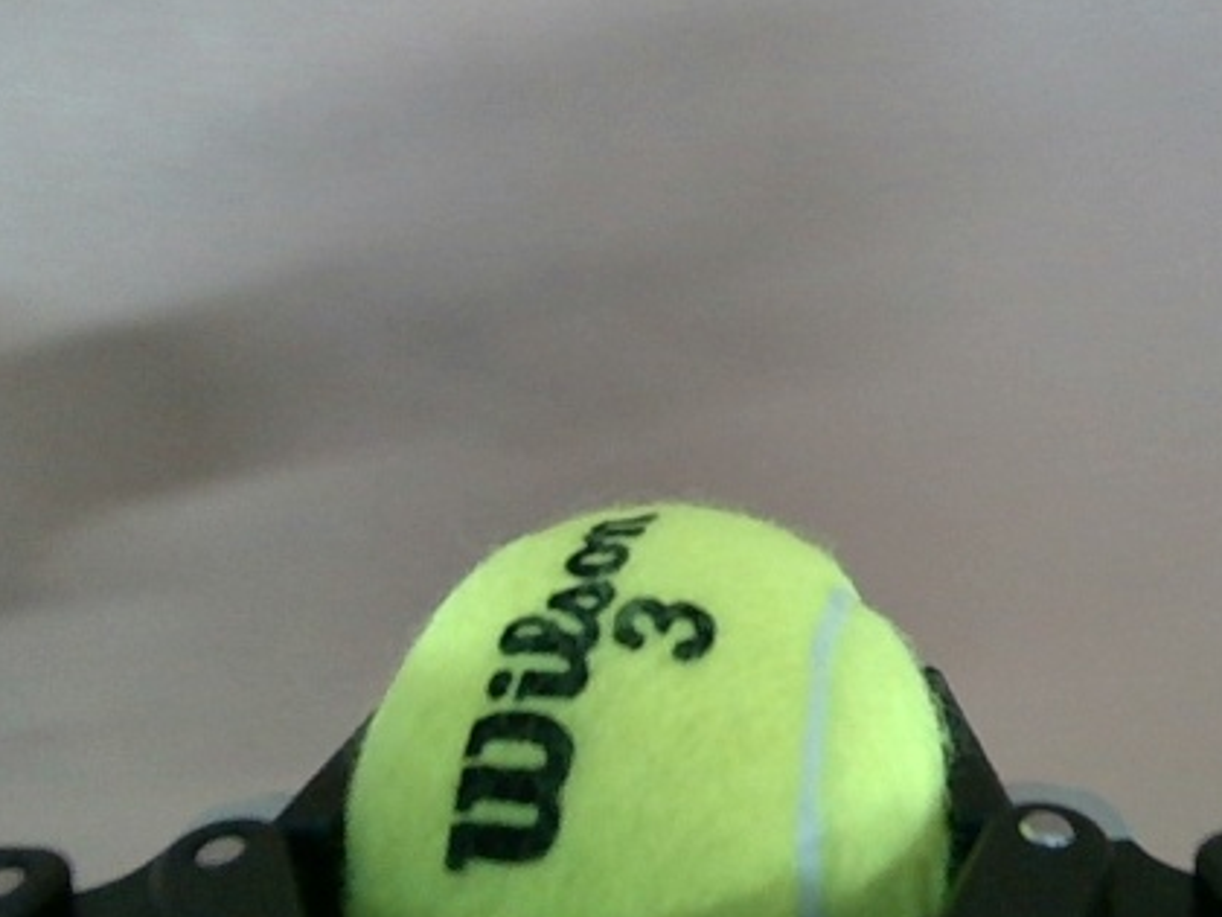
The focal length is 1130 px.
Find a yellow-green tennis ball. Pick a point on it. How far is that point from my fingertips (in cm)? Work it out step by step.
Where the fingertips would meet: at (672, 711), depth ~ 16.4 cm
Yellow-green tennis ball: at (653, 761), depth ~ 10.7 cm
Forward = object depth - fingertip depth = 10.7 - 16.4 = -5.7 cm
Right of the fingertips ~ 0.2 cm
Down from the fingertips ~ -1.6 cm
Distance = sqrt(forward**2 + right**2 + down**2) = sqrt((-5.7)**2 + 0.2**2 + (-1.6)**2) = 5.9 cm
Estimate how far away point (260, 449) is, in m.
0.468
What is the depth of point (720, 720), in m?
0.110
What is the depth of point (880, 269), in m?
0.413
